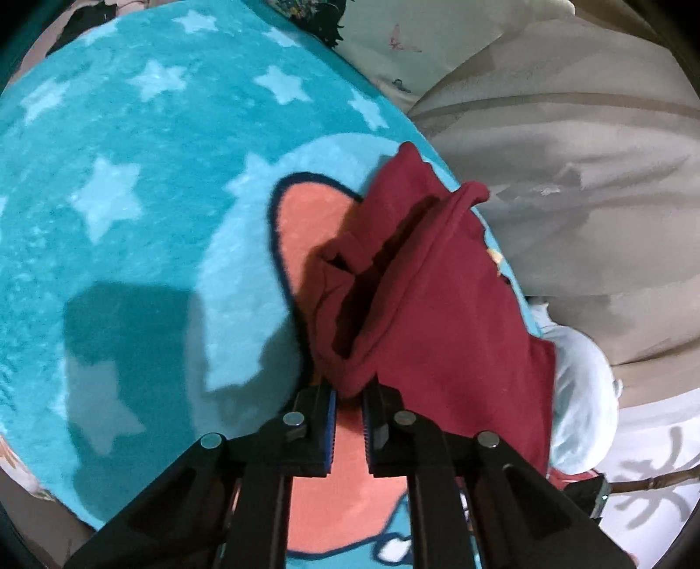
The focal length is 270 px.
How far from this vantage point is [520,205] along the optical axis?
338mm

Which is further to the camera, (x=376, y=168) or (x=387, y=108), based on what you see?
(x=387, y=108)

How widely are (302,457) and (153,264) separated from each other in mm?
120

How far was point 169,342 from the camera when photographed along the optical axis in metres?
0.113

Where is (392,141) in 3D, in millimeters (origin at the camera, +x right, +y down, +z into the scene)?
(47, -166, 256)

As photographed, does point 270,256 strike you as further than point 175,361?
Yes

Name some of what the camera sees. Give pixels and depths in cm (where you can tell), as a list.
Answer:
- teal blanket [145,183]: 11.3 cm
- pale blue cloth [582,394]

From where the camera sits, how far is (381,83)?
263mm

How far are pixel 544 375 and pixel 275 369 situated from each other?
342 mm

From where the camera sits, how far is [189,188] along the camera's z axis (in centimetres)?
13.1

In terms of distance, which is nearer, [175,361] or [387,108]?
[175,361]

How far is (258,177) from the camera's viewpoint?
15.9 centimetres

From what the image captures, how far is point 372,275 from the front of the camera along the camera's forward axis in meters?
0.161

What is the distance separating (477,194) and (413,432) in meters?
0.203

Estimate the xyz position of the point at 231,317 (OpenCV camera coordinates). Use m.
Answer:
(-0.064, 0.012, 0.136)

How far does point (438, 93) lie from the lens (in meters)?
0.281

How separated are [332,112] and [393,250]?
6.04 inches

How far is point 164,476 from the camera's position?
0.046 metres
